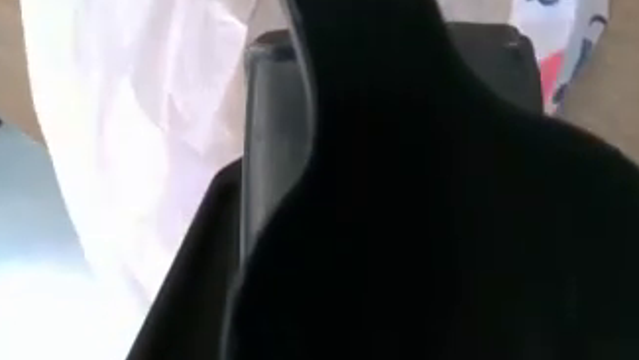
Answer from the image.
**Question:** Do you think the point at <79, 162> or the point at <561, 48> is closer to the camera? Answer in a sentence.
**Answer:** The point at <561, 48> is the nearer one.

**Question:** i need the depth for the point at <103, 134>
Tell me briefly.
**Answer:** Looks like 24.7 centimetres.

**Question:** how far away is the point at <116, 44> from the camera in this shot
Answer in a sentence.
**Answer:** The depth is 24.9 centimetres.

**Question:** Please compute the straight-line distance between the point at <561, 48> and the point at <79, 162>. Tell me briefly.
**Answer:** Just about 17.5 centimetres.

